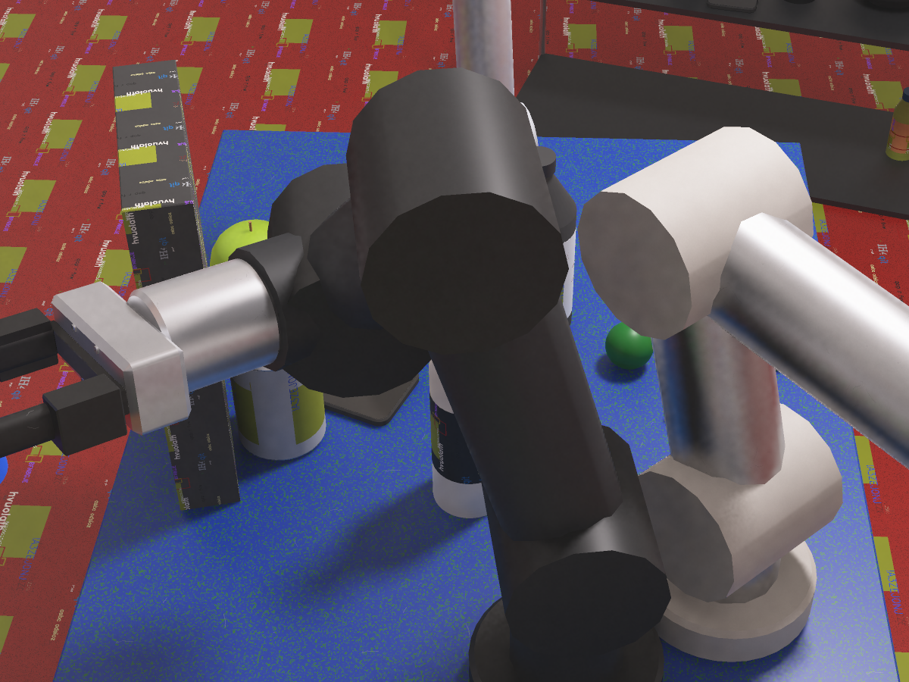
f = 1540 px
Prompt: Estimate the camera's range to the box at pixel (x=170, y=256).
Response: 1.07 m.

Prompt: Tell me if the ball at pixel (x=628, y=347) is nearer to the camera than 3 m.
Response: Yep.

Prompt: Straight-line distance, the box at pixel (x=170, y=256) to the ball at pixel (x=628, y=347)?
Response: 0.44 m.

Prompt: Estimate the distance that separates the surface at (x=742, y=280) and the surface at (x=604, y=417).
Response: 0.38 m.

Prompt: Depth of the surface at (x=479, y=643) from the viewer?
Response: 1.10 m.

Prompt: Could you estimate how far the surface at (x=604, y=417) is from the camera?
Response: 1.31 m.

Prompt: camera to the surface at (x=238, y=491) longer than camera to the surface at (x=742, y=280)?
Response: Yep.

